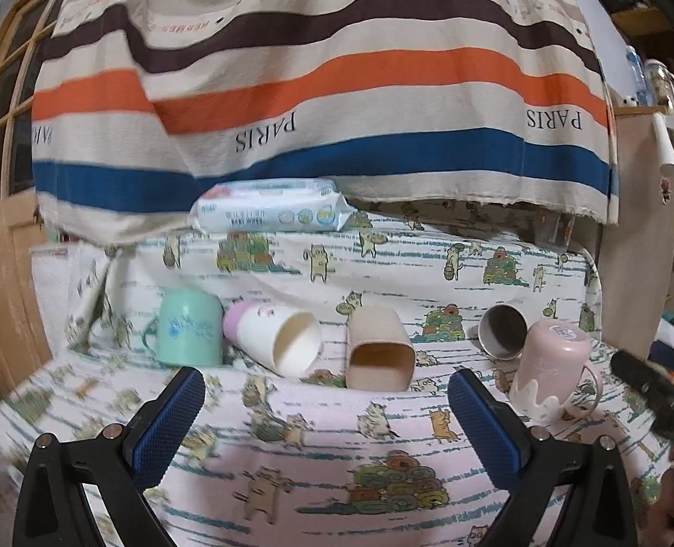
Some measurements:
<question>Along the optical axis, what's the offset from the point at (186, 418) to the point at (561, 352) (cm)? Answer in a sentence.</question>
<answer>It's 12.5 cm deeper.</answer>
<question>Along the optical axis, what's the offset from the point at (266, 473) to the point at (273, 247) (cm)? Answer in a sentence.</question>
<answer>It's 18.8 cm deeper.</answer>
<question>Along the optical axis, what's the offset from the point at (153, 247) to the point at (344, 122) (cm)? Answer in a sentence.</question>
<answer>It's 5.5 cm deeper.</answer>
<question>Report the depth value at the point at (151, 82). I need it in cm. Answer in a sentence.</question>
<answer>The camera is 29.4 cm from the point at (151, 82).</answer>
